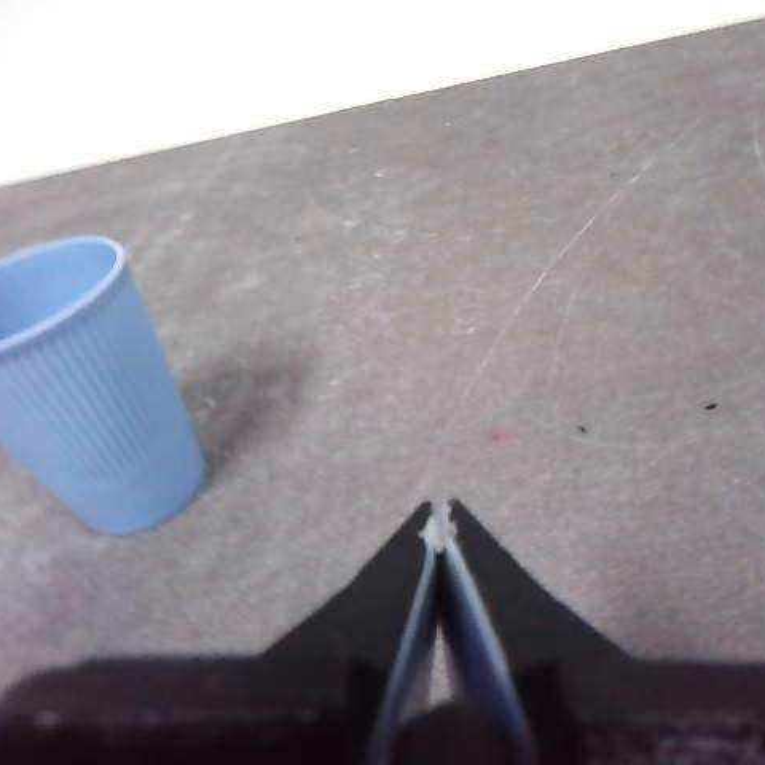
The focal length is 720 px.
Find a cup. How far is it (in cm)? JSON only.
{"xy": [70, 384], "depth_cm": 25.8}
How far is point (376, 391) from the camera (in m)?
0.35
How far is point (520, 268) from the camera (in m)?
0.41
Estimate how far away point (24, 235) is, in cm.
62.9
